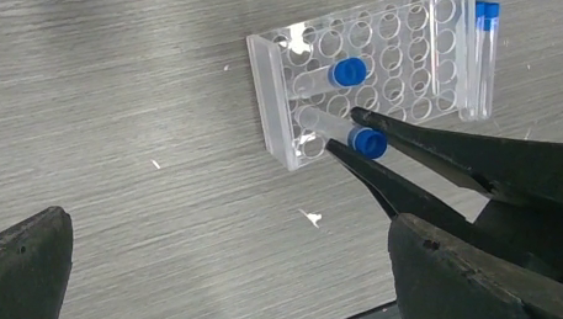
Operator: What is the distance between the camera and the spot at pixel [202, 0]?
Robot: It's about 0.286 metres away.
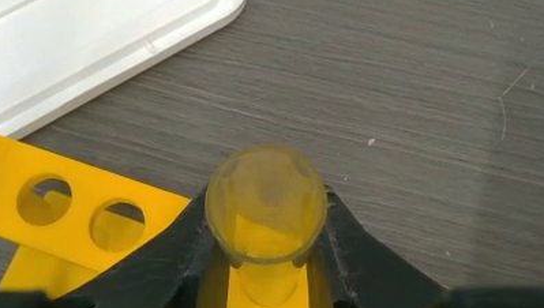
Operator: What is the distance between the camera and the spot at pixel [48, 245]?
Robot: It's about 0.232 metres away.
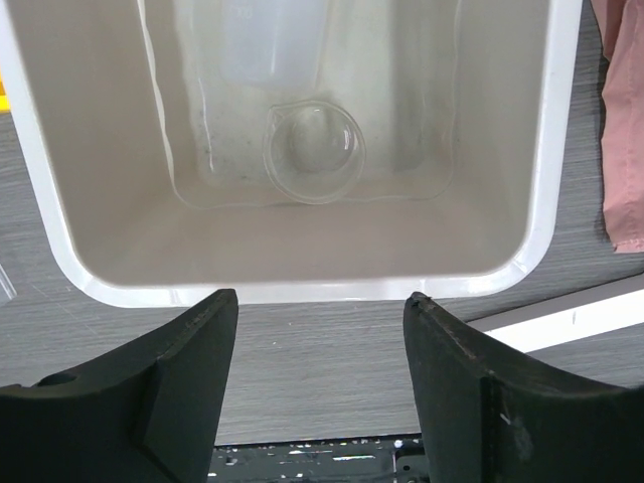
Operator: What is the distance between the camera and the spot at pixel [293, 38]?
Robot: It's about 0.286 metres away.
